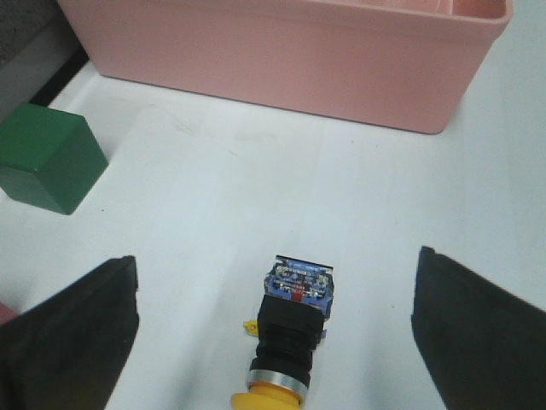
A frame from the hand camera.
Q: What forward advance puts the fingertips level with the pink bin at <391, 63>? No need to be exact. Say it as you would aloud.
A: Eighteen centimetres
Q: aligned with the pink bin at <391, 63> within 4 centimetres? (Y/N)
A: N
